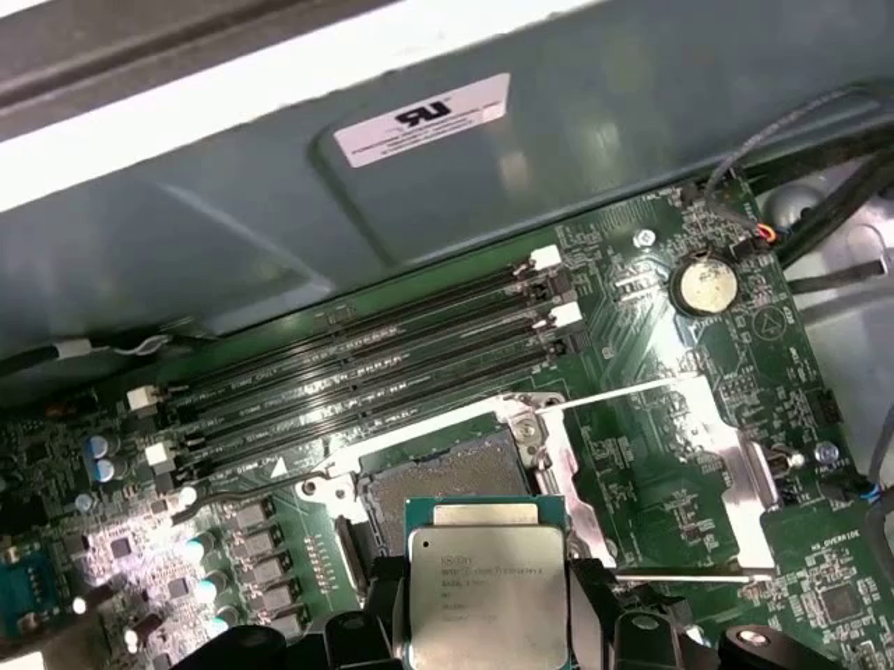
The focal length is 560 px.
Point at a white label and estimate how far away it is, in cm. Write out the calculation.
Pixel: (457, 110)
Opposite edges: (343, 150), (507, 93)
Apparent span = √((507 − 343)² + (150 − 93)²) = 174 px
Physical span ≈ 3.0 cm
Distance = focal length × physical span ÷ apparent span = 560 × 3.0 ÷ 174 = 9.7 cm
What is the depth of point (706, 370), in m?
0.20
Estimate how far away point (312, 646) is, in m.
0.11
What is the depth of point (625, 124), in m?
0.13
